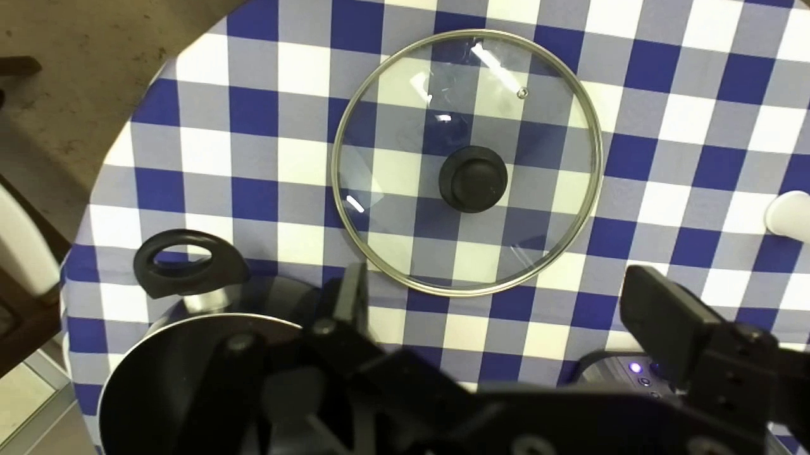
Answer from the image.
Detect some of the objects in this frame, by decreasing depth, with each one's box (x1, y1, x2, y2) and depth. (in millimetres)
black cooking pot: [98, 229, 328, 455]; 447 mm
glass pot lid: [331, 30, 603, 296]; 384 mm

